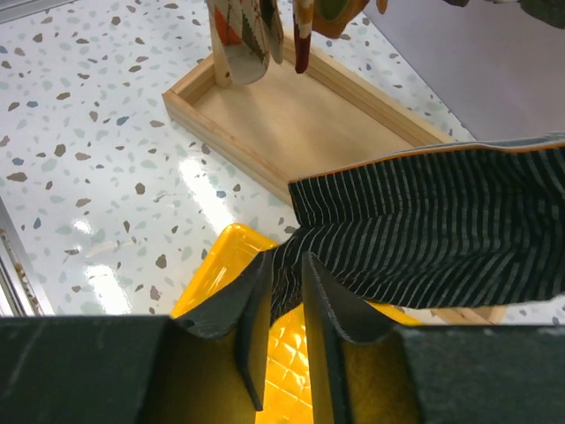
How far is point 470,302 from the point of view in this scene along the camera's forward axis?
0.596 feet

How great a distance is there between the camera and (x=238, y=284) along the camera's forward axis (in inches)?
4.04

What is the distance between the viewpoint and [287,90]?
0.60 meters

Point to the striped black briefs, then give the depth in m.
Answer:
[424, 222], 0.192 m

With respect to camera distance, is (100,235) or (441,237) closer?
(441,237)

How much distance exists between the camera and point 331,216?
20.9 centimetres

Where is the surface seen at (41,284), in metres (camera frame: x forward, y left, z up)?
(0.448, 0.323, -0.088)

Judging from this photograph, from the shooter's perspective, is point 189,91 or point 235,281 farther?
point 189,91

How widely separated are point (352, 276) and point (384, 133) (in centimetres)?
44.4

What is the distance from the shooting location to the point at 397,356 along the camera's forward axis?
34 mm

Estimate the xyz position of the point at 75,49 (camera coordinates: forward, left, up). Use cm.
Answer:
(57.7, 36.0, 28.3)

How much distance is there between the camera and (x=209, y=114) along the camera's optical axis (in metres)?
0.56

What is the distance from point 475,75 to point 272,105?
1.111ft

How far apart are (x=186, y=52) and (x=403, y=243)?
564 millimetres

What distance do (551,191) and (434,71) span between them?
54.5 cm

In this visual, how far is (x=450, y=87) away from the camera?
0.62 meters

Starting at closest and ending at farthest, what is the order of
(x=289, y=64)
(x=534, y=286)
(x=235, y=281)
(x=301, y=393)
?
1. (x=235, y=281)
2. (x=534, y=286)
3. (x=301, y=393)
4. (x=289, y=64)

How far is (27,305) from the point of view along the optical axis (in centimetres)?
43.6
